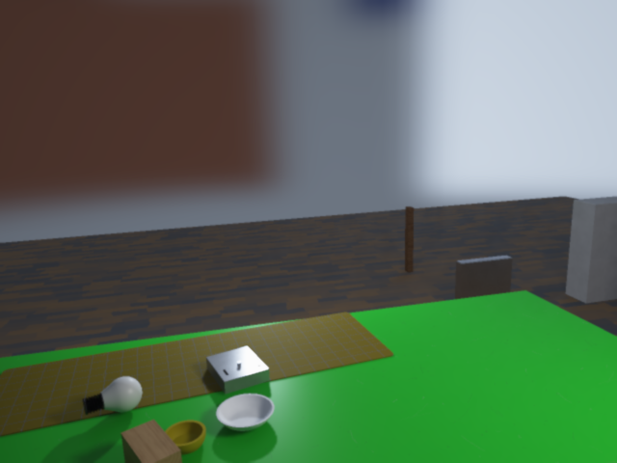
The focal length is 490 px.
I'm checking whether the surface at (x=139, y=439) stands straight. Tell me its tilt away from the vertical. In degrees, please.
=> 90
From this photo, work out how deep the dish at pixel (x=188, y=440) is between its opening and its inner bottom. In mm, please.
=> 16
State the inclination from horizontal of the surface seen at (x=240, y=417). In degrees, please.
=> 1
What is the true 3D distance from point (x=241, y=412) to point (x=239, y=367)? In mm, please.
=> 105
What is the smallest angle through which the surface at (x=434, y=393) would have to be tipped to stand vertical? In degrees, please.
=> 90
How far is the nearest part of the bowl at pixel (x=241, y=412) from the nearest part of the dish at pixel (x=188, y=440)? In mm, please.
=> 21
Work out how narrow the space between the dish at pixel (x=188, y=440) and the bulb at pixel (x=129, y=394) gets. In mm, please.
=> 90
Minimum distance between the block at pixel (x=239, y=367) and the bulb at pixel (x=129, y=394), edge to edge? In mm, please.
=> 121
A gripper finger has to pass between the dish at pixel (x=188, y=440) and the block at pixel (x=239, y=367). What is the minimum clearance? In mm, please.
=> 98
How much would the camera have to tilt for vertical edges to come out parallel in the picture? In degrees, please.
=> 13
